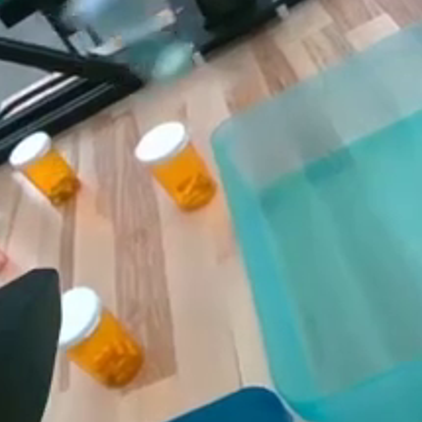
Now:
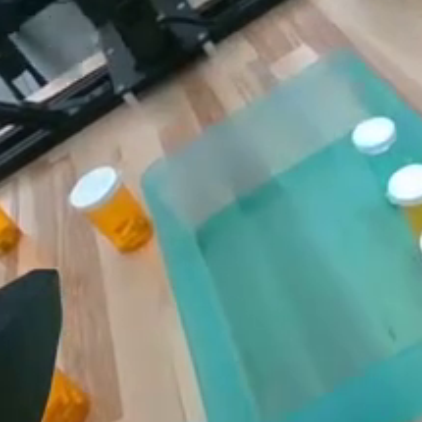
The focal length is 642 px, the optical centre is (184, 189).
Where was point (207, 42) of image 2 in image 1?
[280, 5]
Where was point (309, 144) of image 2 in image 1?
[385, 115]
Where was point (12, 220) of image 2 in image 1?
[72, 171]
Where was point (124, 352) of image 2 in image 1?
[181, 308]
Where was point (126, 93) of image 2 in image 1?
[194, 52]
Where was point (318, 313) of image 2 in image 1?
[386, 286]
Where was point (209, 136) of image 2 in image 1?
[284, 98]
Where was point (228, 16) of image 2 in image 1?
out of view
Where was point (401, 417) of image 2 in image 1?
out of view
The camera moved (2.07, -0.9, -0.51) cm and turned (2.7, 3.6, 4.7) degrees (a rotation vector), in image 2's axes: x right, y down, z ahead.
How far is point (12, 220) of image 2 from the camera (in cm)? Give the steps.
Match in image 1: (72, 171)
Lens distortion: small
Corrected for the turn = (72, 171) rotated by (-2.7, -3.6, -4.7) degrees = (30, 212)
Disparity in x = 30 - 12 = 18 px
Pixels from centre = 30 - 184 = -154 px
Depth = (focal length * move right - pixels from centre * move ahead) / disparity = (642 * 2.07 - (-154) * (-0.51)) / 18 = (1328.94 - 78.54) / 18 = 1250.4 / 18 = 69.5 cm
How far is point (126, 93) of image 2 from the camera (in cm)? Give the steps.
Match in image 1: (194, 52)
Lens distortion: small
Corrected for the turn = (194, 52) rotated by (-2.7, -3.6, -4.7) degrees = (144, 84)
Disparity in x = 144 - 126 = 18 px
Pixels from centre = 144 - 184 = -40 px
Depth = (focal length * move right - pixels from centre * move ahead) / disparity = (642 * 2.07 - (-40) * (-0.51)) / 18 = (1328.94 - 20.4) / 18 = 1308.54 / 18 = 72.7 cm
